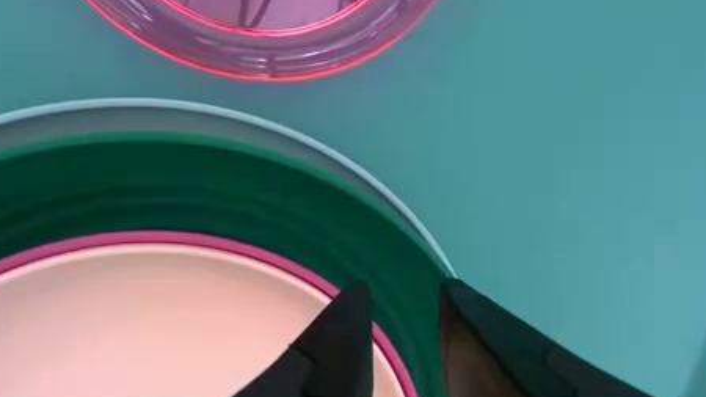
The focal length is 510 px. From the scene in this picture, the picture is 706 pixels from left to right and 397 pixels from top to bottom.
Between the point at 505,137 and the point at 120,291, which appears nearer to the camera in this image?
the point at 120,291

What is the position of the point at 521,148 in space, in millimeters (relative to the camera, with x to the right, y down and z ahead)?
(75, -22, 229)

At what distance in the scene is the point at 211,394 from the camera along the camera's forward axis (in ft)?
0.620

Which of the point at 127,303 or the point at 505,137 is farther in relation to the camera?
the point at 505,137

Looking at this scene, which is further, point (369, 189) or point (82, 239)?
point (369, 189)

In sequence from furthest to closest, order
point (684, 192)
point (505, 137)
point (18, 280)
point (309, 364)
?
point (684, 192)
point (505, 137)
point (18, 280)
point (309, 364)

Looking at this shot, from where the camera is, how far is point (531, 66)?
8.92 inches

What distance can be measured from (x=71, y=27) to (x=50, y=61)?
1.4cm

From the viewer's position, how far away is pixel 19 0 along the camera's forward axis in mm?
169

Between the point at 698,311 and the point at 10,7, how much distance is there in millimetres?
340

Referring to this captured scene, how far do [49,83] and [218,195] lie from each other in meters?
0.071

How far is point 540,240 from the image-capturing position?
23.7 cm

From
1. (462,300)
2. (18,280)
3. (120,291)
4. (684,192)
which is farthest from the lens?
(684,192)

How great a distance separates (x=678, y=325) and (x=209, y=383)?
9.56 inches

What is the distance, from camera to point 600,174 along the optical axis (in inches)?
9.58

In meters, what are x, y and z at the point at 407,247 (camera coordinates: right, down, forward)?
(0.020, 0.018, 0.184)

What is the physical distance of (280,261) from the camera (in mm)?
176

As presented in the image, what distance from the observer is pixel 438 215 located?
221 millimetres

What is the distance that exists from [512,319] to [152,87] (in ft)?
0.497

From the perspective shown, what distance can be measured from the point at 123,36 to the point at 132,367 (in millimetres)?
117

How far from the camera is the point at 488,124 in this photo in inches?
8.79

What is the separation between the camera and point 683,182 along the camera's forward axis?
0.258m

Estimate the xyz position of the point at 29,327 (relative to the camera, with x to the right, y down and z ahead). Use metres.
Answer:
(-0.104, 0.041, 0.159)
